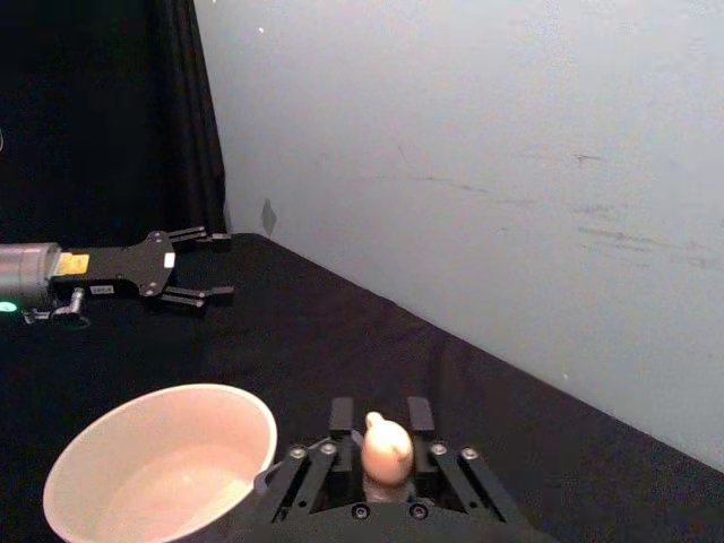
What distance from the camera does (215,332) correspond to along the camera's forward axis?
56.5 cm

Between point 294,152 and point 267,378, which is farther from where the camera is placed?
point 294,152

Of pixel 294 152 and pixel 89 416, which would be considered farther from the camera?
pixel 294 152

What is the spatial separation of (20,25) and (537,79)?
88.4 centimetres

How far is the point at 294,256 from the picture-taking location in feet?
2.603

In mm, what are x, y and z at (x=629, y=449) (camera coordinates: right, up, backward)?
(216, -142, -352)

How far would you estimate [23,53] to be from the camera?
2.578 ft

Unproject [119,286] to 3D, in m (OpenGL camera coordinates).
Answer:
(-0.209, -0.013, -0.385)

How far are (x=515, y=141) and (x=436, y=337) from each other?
0.231 meters

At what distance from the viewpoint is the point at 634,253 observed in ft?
1.156

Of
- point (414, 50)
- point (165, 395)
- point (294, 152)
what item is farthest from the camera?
point (294, 152)

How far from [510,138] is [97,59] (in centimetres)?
83.3

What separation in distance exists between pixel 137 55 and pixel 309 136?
479 millimetres

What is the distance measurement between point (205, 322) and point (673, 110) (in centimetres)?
53.5

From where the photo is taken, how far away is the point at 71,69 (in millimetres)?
833

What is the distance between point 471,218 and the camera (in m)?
0.477

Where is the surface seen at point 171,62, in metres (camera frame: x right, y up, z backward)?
(-0.385, 0.429, -0.906)

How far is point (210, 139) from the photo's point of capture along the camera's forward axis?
38.32 inches

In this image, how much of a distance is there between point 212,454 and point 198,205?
778mm

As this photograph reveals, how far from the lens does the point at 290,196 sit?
78.8 cm

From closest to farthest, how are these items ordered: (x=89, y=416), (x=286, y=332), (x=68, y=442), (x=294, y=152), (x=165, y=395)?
1. (x=165, y=395)
2. (x=68, y=442)
3. (x=89, y=416)
4. (x=286, y=332)
5. (x=294, y=152)

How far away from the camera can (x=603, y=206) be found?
362 millimetres

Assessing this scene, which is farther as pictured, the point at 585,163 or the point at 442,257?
the point at 442,257
